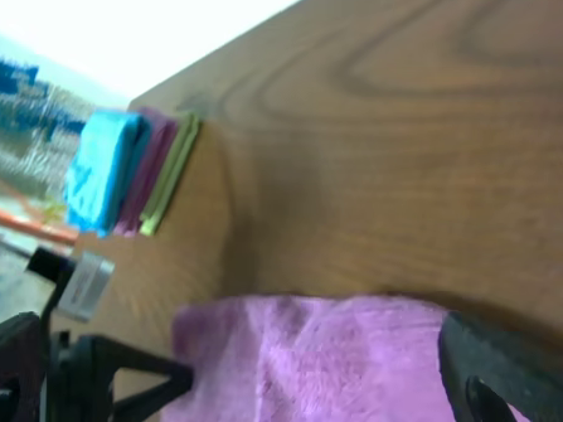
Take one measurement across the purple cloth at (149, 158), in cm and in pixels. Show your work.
Actual size ≈ 15.0 cm
Edges: (133, 235), (159, 113)
Size in the image = √((159 − 133)² + (235 − 113)²) = 125 px
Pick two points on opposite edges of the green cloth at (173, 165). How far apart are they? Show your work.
Actual size ≈ 15.4 cm
Edges: (143, 234), (195, 116)
Size in the image = √((195 − 143)² + (234 − 116)²) = 129 px
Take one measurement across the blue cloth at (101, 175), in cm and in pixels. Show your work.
Actual size ≈ 15.1 cm
Edges: (82, 231), (123, 112)
Size in the image = √((123 − 82)² + (231 − 112)²) = 126 px
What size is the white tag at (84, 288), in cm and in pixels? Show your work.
Actual size ≈ 4.1 cm
Edges: (71, 317), (100, 258)
Size in the image = √((100 − 71)² + (317 − 258)²) = 66 px
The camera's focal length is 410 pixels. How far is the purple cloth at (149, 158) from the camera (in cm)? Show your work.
Depth = focal length × actual size ÷ size in the image = 410 × 15.0 ÷ 125 = 49.2 cm
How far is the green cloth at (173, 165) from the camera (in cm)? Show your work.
Depth = focal length × actual size ÷ size in the image = 410 × 15.4 ÷ 129 = 48.9 cm
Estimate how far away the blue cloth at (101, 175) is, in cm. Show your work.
Depth = focal length × actual size ÷ size in the image = 410 × 15.1 ÷ 126 = 49.1 cm
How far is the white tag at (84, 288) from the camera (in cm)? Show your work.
Depth = focal length × actual size ÷ size in the image = 410 × 4.1 ÷ 66 = 25.5 cm
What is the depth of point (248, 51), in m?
0.456
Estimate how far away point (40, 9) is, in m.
0.801
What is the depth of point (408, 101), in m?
0.230
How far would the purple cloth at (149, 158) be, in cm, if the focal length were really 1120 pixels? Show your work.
Depth = focal length × actual size ÷ size in the image = 1120 × 15.0 ÷ 125 = 134.4 cm
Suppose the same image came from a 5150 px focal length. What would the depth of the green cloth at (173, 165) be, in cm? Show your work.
Depth = focal length × actual size ÷ size in the image = 5150 × 15.4 ÷ 129 = 614.8 cm
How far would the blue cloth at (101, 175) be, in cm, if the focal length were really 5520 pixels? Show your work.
Depth = focal length × actual size ÷ size in the image = 5520 × 15.1 ÷ 126 = 661.5 cm
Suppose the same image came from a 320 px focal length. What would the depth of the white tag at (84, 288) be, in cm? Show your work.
Depth = focal length × actual size ÷ size in the image = 320 × 4.1 ÷ 66 = 19.9 cm
